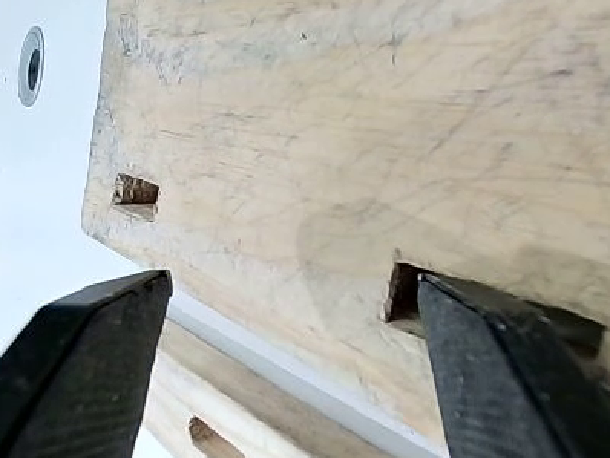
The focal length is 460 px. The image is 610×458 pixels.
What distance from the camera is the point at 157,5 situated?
0.172 metres

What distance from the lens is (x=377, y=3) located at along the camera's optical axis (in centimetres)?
10.7

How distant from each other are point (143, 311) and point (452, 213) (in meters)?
0.063

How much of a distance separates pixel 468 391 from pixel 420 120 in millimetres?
55

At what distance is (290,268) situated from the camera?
0.399 feet

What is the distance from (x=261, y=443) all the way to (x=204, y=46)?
4.73 inches

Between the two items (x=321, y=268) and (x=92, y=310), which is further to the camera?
(x=321, y=268)

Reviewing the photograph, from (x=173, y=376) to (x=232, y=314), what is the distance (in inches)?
1.48

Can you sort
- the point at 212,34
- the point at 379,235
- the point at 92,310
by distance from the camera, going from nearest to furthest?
the point at 92,310, the point at 379,235, the point at 212,34

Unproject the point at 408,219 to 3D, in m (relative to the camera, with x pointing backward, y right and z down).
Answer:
(-0.100, 0.022, -0.002)

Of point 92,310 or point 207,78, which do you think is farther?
point 207,78

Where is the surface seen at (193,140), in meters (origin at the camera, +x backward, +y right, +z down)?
(-0.152, -0.036, -0.028)

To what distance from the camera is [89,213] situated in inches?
8.02

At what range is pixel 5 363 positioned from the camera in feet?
0.195

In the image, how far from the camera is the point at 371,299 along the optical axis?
0.342 ft

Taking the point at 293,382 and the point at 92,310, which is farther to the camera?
the point at 293,382

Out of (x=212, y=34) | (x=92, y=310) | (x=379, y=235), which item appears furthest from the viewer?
(x=212, y=34)

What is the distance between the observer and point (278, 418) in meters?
0.122

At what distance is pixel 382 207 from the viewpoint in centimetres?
10.4

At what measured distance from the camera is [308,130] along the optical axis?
11.8 centimetres

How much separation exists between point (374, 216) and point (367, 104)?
0.084ft

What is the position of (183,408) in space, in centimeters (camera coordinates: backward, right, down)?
(-14.9, -4.0, 5.9)

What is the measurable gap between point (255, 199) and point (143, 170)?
0.065 m
